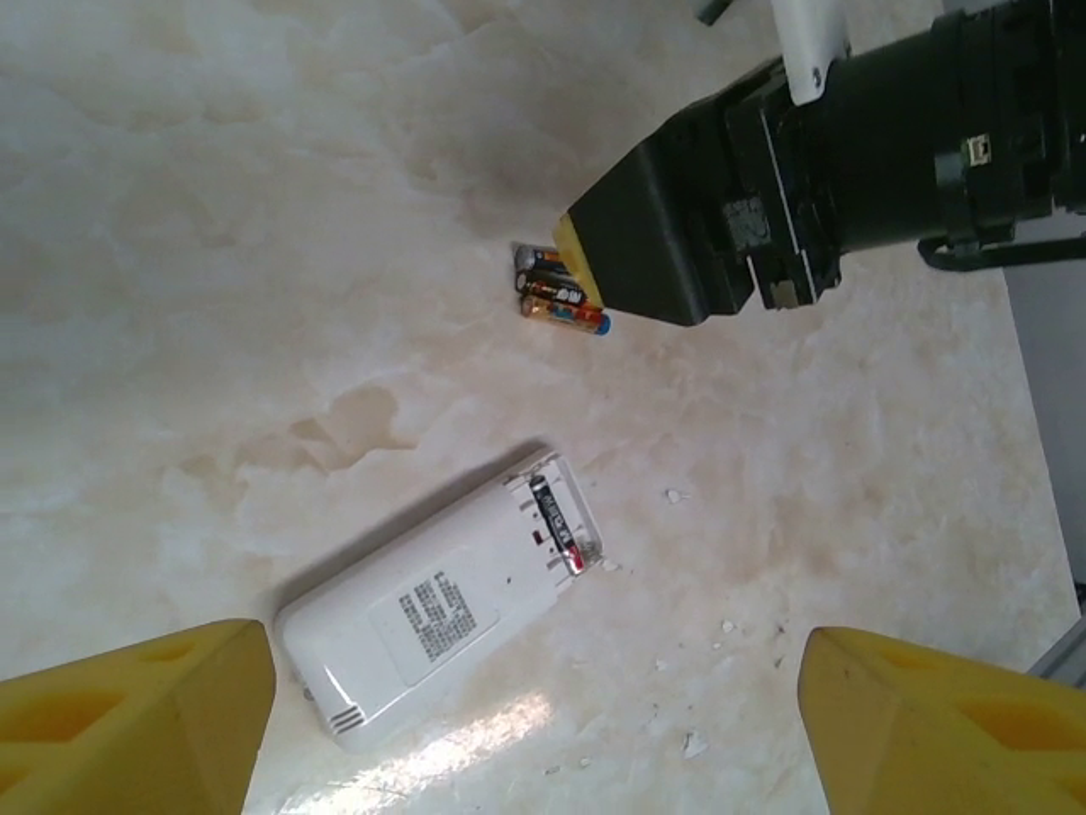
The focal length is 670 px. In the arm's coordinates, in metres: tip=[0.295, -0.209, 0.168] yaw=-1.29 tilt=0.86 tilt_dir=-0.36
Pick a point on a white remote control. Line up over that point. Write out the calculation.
White remote control: pixel (425, 613)
Spot straight below the gripper: (268, 593)
Error right in the picture: about 0.047 m
Error up in the picture: about -0.006 m
Picture right, in the arm's axes = (cos(yaw), sin(yaw)) = (cos(-1.29), sin(-1.29)) = (0.277, -0.961)
Picture up, in the arm's axes = (-sin(yaw), cos(yaw)) = (0.961, 0.277)
Move = error right * picture right + error up * picture up = 0.047 * (0.277, -0.961) + (-0.006) * (0.961, 0.277) = (0.007, -0.047) m
Goal = tip + move = (0.295, -0.209) + (0.007, -0.047) = (0.302, -0.256) m
Length of the move = sqrt(0.007^2 + (-0.047)^2) = 0.048 m
Lined up already (within 0.02 m)? 0.048 >= 0.02, so no
